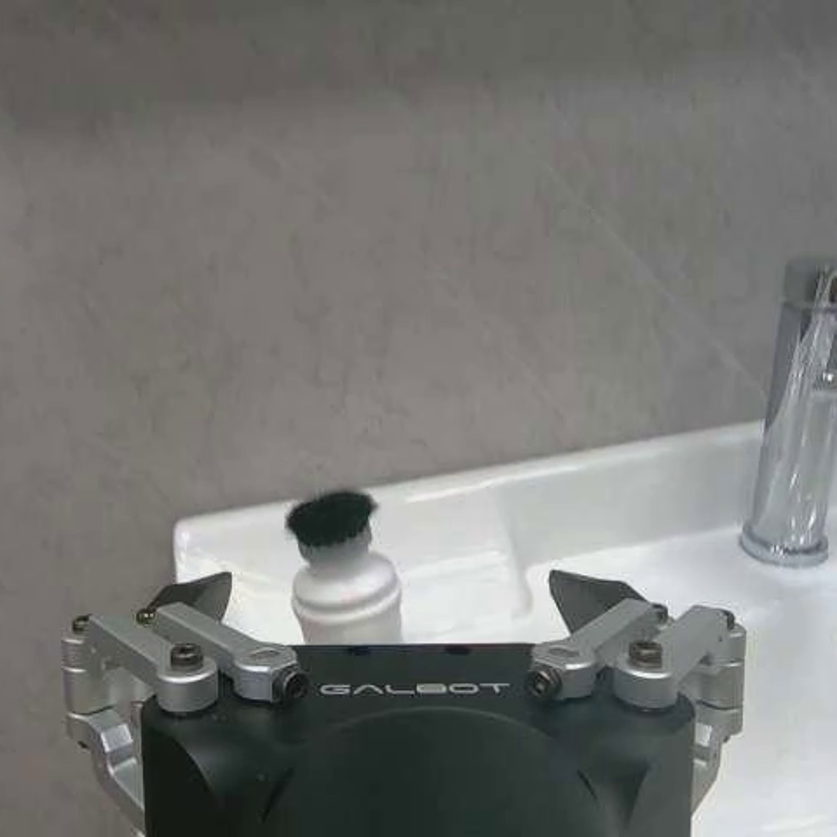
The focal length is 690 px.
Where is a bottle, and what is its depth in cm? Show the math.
Position in the image: (347, 585)
Edge pixels: (298, 572), (392, 565)
Size in pixels = √((392 − 298)² + (572 − 565)²) = 94 px
Real size ≈ 3.4 cm
Depth = focal length × real size ÷ size in pixels = 690 × 3.4 ÷ 94 = 25.0 cm
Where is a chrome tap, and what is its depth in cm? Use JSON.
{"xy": [816, 379], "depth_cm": 40.6}
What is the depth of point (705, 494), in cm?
48.6
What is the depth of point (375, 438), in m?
0.461
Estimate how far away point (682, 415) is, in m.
0.497
